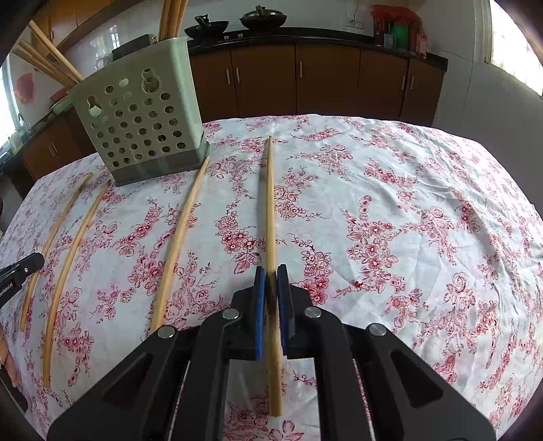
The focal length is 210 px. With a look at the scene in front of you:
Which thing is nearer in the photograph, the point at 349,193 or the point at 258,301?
the point at 258,301

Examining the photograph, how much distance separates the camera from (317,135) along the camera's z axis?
0.819 ft

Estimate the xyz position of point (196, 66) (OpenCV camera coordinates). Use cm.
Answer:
(-44.0, -90.8, 93.8)

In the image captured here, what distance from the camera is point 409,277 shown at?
118 millimetres

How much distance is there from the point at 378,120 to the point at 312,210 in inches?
10.02

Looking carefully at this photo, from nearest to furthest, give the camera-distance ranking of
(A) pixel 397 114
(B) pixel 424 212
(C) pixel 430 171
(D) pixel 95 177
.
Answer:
(B) pixel 424 212 < (C) pixel 430 171 < (D) pixel 95 177 < (A) pixel 397 114

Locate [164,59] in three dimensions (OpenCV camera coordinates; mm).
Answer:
(-87, -132, 117)

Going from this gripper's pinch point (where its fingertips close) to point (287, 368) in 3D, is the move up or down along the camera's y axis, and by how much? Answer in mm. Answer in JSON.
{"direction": "down", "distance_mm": 43}

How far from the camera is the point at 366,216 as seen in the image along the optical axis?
0.159 meters

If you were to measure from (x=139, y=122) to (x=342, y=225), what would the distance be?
20.8 centimetres

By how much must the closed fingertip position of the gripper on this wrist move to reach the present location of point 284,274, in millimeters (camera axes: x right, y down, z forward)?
(6, -8, -21)

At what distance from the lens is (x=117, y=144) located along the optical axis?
17.0 cm

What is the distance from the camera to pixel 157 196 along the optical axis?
0.188 metres

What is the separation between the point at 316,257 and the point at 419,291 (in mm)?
79

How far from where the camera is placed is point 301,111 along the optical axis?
1.222 m

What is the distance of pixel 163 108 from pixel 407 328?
0.842ft

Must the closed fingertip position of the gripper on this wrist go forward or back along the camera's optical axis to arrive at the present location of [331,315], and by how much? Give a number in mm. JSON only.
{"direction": "back", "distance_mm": 54}

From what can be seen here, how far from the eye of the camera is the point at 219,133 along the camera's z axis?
26.3 cm

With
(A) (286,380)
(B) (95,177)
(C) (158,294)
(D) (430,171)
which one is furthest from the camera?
(B) (95,177)

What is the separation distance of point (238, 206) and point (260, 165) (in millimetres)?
60

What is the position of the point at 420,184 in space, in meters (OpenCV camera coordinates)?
(0.162, -0.039, 0.183)

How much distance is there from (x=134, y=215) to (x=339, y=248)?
0.184 m

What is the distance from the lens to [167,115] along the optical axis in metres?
0.161

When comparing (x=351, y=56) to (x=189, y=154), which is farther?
(x=351, y=56)

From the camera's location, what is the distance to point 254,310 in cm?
8.2

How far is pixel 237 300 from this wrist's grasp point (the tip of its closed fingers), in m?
0.041

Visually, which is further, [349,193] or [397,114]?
[397,114]
